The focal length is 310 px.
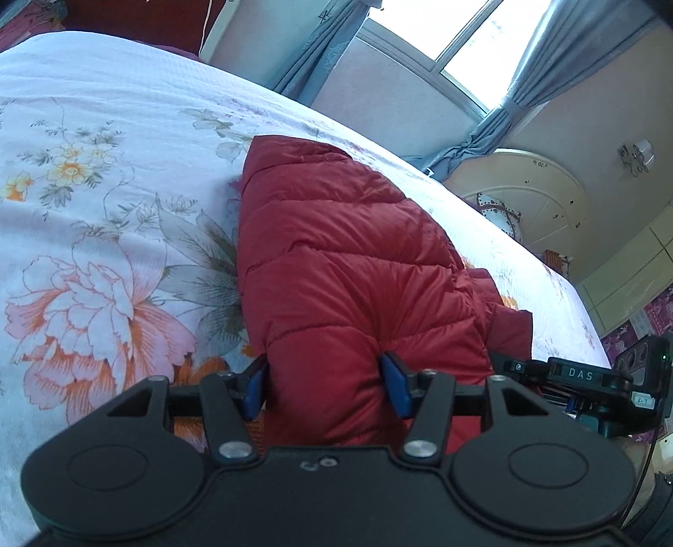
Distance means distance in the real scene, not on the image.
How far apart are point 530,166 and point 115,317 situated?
1829 millimetres

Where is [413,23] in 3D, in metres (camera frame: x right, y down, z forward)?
(0.358, -1.103, 0.935)

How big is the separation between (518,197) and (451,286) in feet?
5.667

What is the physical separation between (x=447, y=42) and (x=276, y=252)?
145.1cm

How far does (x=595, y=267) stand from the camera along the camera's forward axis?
6.581 ft

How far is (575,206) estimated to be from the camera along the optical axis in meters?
1.530

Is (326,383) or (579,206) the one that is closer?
(326,383)

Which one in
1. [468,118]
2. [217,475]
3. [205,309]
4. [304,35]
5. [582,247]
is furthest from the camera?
[582,247]

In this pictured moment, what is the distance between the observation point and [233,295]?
18.4 centimetres

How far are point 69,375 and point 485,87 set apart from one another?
1686 mm

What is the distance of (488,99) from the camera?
47.01 inches

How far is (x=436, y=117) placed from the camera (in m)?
1.254

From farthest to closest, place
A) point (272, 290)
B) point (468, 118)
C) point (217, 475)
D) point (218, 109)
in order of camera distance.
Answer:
point (468, 118) > point (218, 109) > point (272, 290) > point (217, 475)

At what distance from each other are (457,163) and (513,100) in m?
0.439

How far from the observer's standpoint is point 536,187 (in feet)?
4.731

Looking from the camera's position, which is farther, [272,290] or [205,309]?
[205,309]

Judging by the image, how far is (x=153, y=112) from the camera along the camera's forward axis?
236mm

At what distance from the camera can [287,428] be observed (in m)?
0.113

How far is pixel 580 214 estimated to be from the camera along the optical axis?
1581 mm

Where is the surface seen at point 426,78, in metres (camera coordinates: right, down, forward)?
(0.433, -0.917, 1.121)

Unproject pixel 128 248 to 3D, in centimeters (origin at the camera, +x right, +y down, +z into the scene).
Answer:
(-11.6, -2.2, 15.5)

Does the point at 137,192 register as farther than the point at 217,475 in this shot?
Yes

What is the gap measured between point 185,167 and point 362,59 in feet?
3.949
